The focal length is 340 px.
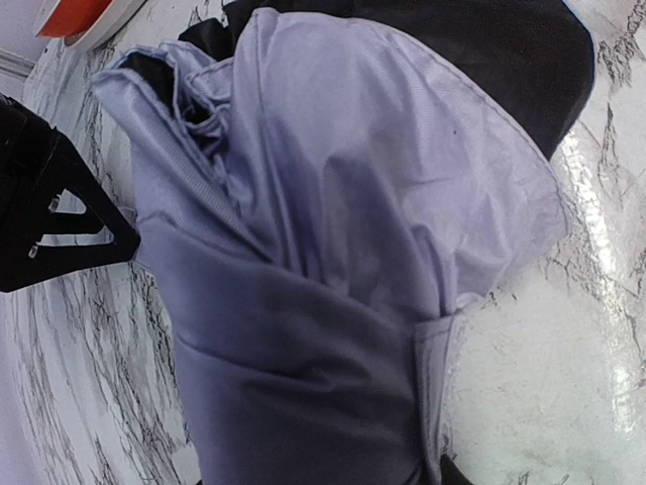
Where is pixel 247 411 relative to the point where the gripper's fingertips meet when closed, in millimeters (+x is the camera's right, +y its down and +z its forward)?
(-27, -1, 6)

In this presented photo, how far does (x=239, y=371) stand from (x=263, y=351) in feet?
0.037

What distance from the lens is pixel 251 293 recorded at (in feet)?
0.374

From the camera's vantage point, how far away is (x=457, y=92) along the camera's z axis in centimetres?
9.5

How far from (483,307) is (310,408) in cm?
6.1

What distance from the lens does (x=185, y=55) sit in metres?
0.137

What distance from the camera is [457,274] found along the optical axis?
93 millimetres

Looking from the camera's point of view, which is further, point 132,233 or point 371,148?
point 132,233

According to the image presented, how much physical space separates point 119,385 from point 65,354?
0.097 meters

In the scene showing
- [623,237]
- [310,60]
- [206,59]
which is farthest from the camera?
[206,59]

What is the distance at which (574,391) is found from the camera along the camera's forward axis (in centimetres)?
7.9

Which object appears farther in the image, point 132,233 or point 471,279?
point 132,233

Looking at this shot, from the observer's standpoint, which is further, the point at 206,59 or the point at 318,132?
the point at 206,59

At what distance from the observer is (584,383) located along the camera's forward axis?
0.255ft

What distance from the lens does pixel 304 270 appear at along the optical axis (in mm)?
109

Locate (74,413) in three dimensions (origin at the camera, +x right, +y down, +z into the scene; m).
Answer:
(-0.217, 0.139, 0.210)

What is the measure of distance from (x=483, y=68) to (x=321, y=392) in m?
0.119

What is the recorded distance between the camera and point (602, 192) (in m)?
0.079

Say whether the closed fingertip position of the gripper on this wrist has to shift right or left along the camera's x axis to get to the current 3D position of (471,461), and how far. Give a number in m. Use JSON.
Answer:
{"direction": "right", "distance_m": 0.046}

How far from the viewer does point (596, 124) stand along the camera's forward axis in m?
0.080

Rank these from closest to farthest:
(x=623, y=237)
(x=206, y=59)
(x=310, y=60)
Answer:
(x=623, y=237) < (x=310, y=60) < (x=206, y=59)

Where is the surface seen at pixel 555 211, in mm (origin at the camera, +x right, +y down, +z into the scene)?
(66, -11, 84)

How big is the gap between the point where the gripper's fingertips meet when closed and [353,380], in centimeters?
1.6

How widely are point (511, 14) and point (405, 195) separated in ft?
0.271

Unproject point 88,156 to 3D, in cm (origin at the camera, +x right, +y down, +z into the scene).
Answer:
(-18.3, -7.1, 20.7)

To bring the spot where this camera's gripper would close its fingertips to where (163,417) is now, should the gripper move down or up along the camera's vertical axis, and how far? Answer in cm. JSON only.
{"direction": "down", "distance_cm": 3.7}

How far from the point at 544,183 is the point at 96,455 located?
328 mm
